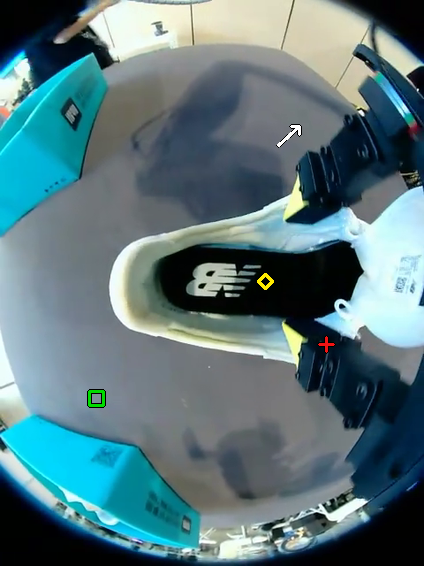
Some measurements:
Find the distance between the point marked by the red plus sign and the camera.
~6.7 centimeters
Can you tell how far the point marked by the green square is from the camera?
~16.8 centimeters
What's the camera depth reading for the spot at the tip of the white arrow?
~22.0 centimeters
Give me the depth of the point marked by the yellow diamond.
~14.6 centimeters
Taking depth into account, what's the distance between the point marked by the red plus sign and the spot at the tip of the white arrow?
~32.7 centimeters
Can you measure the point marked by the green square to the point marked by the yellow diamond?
~26.3 centimeters
